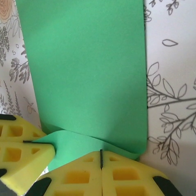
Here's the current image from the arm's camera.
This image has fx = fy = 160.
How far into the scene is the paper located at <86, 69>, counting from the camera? 0.089 meters
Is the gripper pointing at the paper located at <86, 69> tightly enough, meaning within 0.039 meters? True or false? false
